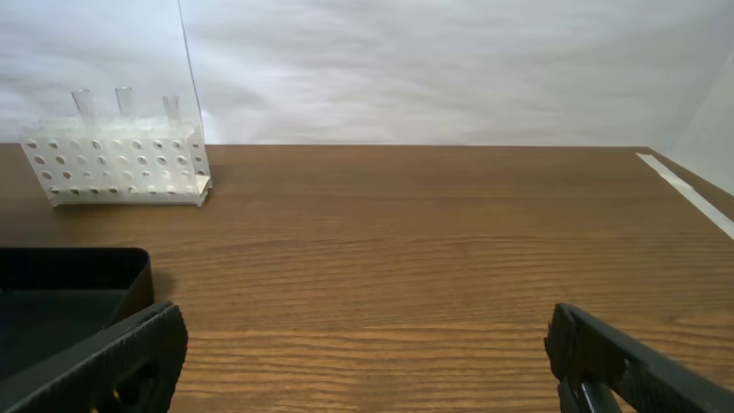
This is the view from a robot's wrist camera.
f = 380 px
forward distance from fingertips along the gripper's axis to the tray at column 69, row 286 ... 150 mm
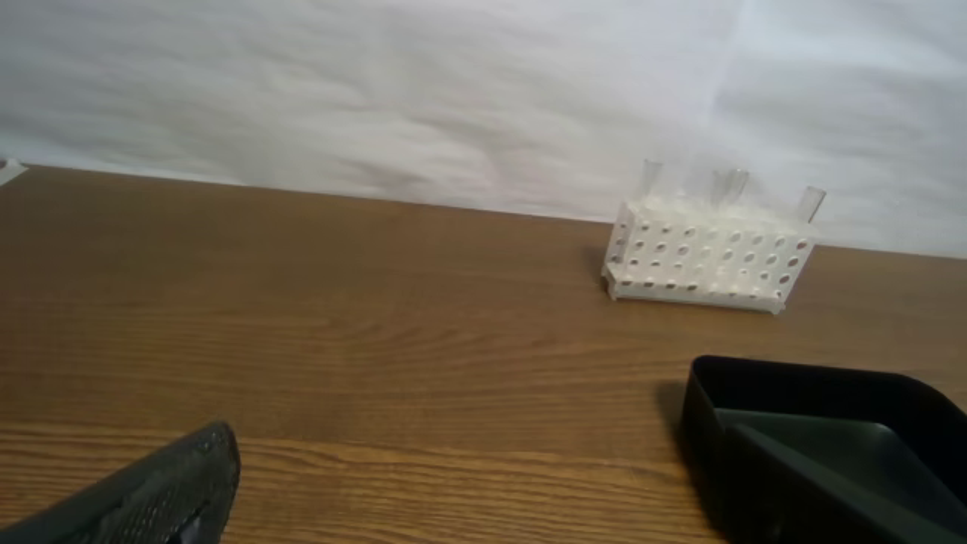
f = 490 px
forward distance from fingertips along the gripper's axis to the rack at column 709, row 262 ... 362 mm
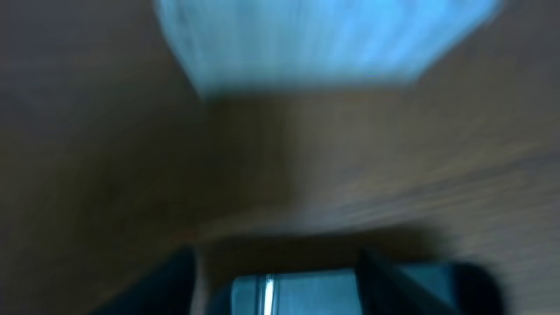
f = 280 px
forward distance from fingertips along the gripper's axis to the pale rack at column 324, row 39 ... 146 mm
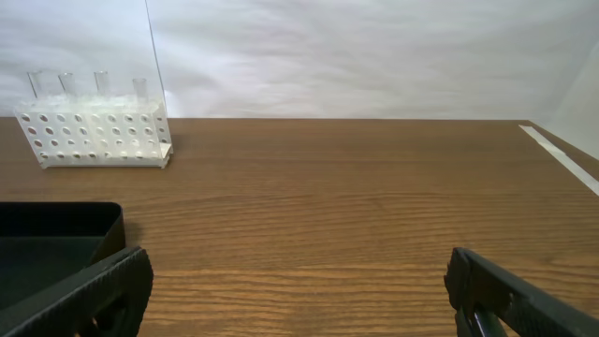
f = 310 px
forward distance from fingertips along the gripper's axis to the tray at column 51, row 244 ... 138 mm
